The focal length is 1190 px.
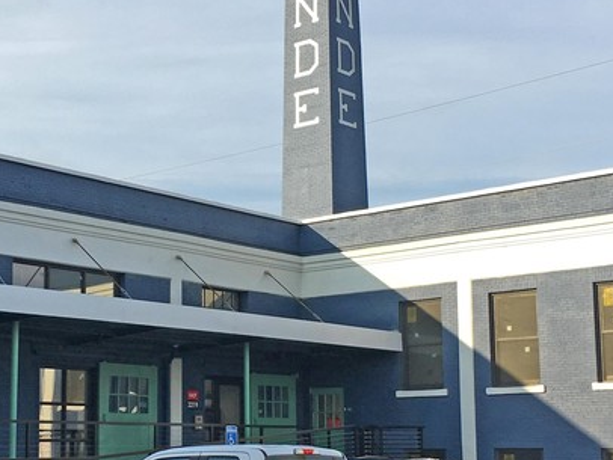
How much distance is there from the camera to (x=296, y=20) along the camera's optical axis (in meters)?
37.2

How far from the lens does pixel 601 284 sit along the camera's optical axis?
83.7 ft

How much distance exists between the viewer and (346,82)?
1442 inches

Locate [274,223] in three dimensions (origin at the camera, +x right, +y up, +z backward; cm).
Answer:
(-82, 15, -2980)

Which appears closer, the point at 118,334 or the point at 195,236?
the point at 118,334

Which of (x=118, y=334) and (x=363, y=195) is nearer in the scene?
(x=118, y=334)

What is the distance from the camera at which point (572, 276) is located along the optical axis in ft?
84.6

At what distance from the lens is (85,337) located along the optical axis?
23.1 metres

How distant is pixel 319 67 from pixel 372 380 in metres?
11.4

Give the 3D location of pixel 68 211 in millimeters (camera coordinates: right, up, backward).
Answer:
(-4882, 377, -24126)

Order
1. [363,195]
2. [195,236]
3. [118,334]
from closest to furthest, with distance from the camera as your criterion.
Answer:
[118,334], [195,236], [363,195]

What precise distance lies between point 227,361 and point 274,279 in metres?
2.76

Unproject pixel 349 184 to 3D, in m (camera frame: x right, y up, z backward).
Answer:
(1.23, 1.31, -35.16)

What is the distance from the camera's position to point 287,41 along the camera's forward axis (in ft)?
123

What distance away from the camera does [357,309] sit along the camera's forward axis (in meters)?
29.1

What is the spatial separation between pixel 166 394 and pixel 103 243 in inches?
143

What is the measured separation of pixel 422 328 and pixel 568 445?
4.59 m

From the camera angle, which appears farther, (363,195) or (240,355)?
(363,195)

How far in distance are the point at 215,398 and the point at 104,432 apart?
157 inches

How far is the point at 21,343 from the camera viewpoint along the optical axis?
73.3 feet

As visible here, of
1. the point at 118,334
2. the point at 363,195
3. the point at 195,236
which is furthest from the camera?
the point at 363,195

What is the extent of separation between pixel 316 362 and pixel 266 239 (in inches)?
130

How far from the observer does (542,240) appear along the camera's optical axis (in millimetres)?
26372
